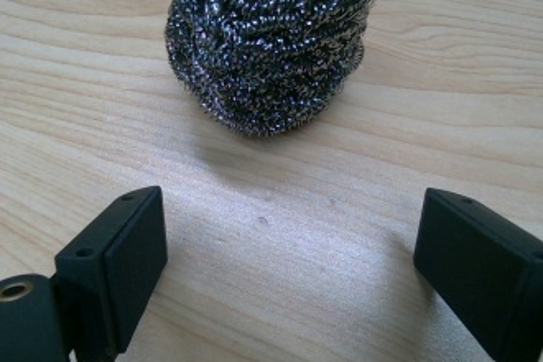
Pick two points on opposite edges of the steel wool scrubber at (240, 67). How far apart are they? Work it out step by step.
Actual size ≈ 5.8 cm
Opposite edges: (171, 67), (356, 67)
Size in the image = 356 − 171 = 185 px
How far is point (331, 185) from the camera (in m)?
0.12
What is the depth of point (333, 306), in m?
0.10
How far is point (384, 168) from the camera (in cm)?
11.9
